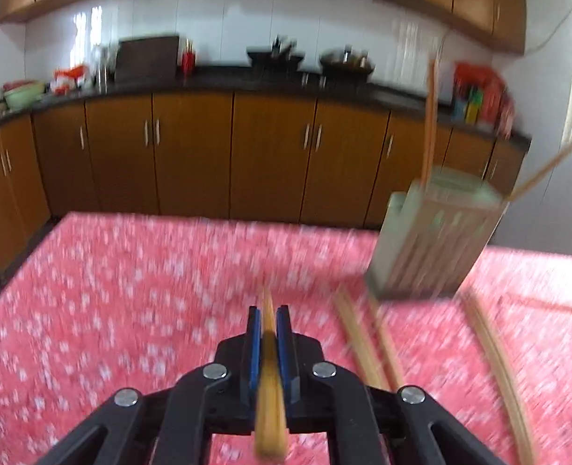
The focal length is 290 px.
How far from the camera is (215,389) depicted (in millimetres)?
69

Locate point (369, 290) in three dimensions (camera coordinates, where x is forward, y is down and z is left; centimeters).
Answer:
(33.3, 6.9, -10.2)

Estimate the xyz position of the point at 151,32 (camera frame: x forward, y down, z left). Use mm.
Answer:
(1376, -1313, 840)

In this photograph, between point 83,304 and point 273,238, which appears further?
point 273,238

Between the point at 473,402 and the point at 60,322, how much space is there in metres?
0.432

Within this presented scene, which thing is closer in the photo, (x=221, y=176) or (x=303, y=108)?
(x=303, y=108)

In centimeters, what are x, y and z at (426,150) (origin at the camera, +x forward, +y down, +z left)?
(20.6, -6.7, -11.4)

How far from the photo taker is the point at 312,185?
4.875ft

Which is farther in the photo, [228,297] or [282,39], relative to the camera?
[282,39]

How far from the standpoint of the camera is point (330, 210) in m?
1.578

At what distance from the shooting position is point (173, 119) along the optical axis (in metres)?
1.205

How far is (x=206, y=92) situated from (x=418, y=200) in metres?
1.200

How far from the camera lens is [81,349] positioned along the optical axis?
0.203 meters

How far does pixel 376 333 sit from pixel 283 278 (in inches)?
4.95

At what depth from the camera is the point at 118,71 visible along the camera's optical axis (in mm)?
1410

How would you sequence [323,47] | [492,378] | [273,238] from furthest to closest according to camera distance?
[323,47], [273,238], [492,378]

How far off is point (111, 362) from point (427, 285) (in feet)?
1.137

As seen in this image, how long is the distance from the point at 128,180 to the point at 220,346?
4.956ft

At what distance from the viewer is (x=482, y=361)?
24.9 centimetres

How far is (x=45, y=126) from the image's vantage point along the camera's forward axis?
1.074 m

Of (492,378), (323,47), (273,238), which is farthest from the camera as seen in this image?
(323,47)

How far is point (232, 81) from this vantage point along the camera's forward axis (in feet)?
4.192

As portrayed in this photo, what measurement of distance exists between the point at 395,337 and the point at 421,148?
142.4cm
